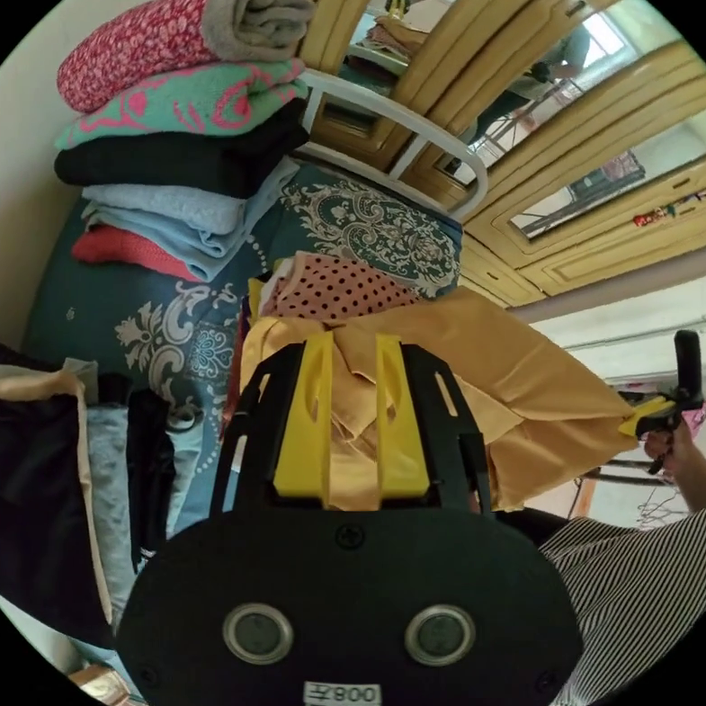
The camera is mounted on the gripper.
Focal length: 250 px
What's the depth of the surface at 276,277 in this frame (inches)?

approximately 16.2 inches

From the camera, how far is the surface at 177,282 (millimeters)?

approximately 543 millimeters

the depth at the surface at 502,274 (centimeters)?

approximately 139.6 centimeters

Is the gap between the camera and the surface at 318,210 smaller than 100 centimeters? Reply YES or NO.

YES

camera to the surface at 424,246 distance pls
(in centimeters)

approximately 80.8 centimeters

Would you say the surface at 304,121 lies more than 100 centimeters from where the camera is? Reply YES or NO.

NO

